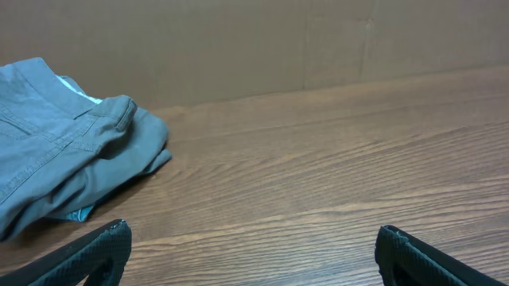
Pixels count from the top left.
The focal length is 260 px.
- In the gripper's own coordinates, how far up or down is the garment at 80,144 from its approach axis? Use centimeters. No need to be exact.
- You'd move 7 centimeters down.
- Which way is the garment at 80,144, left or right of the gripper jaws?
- Looks like left.
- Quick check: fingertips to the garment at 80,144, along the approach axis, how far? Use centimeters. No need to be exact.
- About 21 centimeters, forward only.
